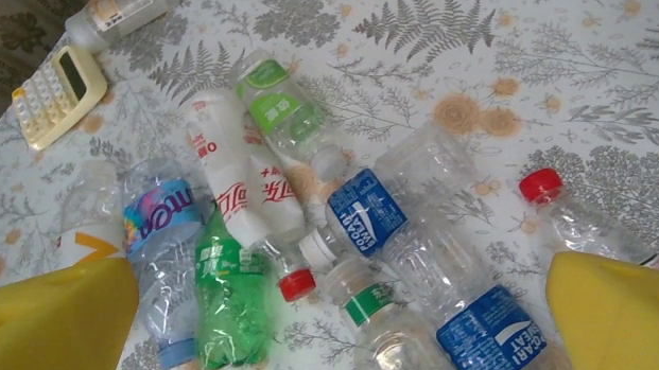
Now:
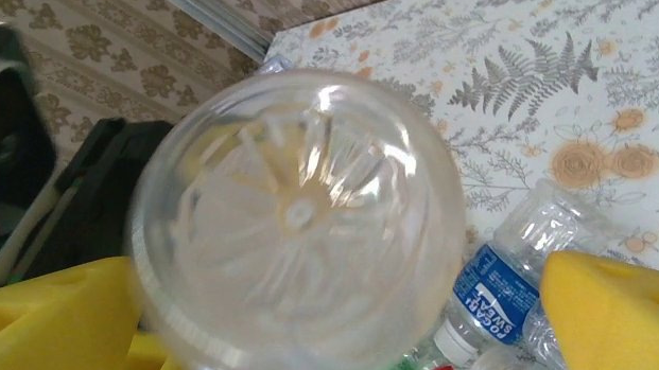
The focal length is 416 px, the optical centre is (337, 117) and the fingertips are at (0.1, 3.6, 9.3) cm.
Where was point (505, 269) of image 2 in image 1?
[383, 193]
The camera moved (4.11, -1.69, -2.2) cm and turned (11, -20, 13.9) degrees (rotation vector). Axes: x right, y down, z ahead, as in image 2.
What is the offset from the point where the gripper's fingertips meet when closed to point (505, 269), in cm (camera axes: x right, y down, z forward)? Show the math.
Match in image 1: (383, 193)
Lens distortion: small
With the camera's turn undone = (383, 193) rotated by (-11, 20, -13.9) degrees = (581, 259)
Parallax in x = 581 - 505 = 76 px
Pixels from centre = 581 - 337 = 244 px
Depth = (focal length * move right - pixels from centre * move ahead) / parallax = (416 * 4.11 - 244 * (-2.2)) / 76 = (1709.76 - (-536.8)) / 76 = 2246.56 / 76 = 29.6 cm
Right of the camera: about 12.1 cm
Down from the camera: about 11.0 cm
From the fingertips = (right, down, depth) - fingertips = (12.1, 11.0, 29.6) - (0.1, 3.6, 9.3) = (12.0, 7.4, 20.3) cm
Between the fingers? no
